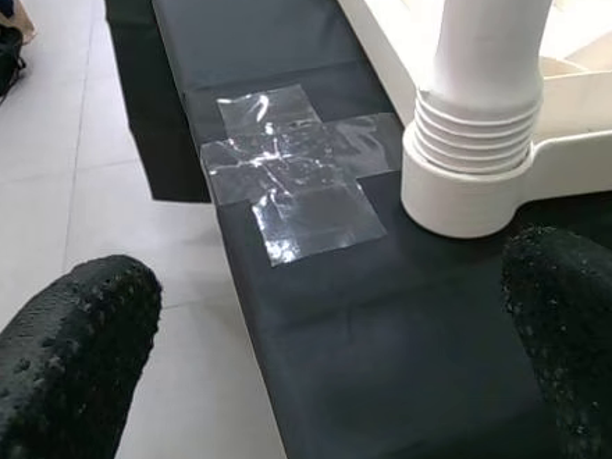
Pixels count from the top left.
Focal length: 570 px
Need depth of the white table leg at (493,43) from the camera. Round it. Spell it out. Twenty-one centimetres.
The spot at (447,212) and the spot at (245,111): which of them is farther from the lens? The spot at (245,111).
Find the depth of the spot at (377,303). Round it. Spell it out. Twenty-three centimetres.
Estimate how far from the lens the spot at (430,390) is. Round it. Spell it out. Twenty centimetres.
